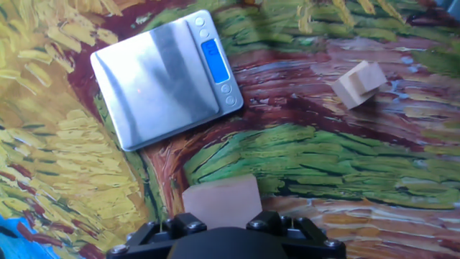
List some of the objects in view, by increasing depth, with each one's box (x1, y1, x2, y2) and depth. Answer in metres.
small wooden block: [350, 63, 387, 95]; 0.270 m
small wooden block: [331, 61, 378, 109]; 0.289 m
silver digital scale: [91, 10, 243, 151]; 0.316 m

